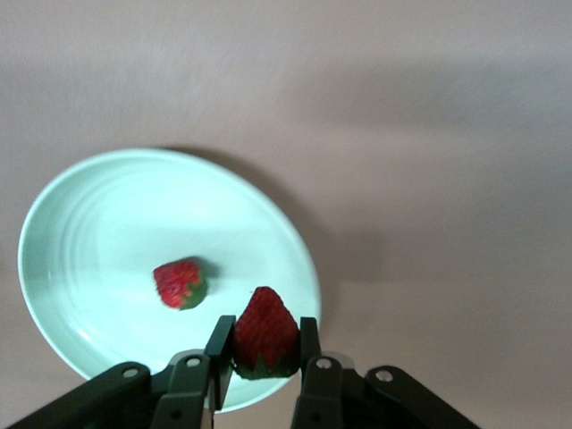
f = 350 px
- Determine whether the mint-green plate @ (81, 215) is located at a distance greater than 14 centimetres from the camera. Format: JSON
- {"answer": true}
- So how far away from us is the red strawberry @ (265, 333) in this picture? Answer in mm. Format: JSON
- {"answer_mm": 141}
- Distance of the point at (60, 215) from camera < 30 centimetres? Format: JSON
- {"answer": true}
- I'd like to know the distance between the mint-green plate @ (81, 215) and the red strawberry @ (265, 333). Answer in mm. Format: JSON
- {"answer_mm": 160}
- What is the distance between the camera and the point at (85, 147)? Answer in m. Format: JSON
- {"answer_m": 0.219}
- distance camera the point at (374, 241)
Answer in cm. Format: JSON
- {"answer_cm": 22.4}
